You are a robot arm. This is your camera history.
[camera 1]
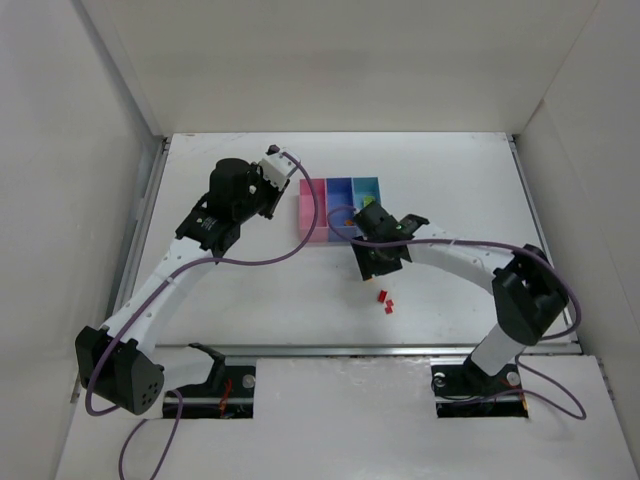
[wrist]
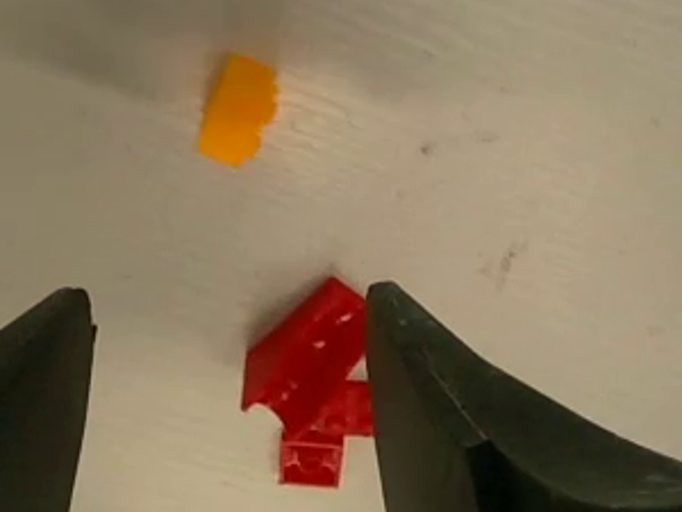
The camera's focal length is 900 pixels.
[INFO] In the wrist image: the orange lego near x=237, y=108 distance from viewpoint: 170 millimeters
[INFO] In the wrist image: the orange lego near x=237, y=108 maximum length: 22 millimeters
